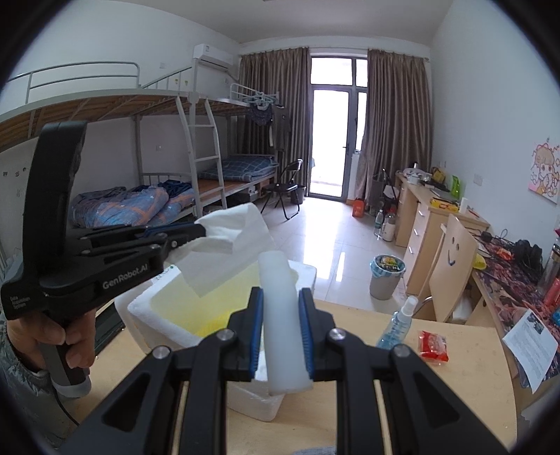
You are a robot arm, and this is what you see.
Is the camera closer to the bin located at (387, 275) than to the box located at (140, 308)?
No
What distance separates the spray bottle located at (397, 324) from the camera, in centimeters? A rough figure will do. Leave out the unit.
27
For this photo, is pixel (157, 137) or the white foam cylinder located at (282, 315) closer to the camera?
white foam cylinder located at (282, 315)
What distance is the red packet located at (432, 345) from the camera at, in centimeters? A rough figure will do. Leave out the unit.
28
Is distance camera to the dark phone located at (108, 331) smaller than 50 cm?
Yes
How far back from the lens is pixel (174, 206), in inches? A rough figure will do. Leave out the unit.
63
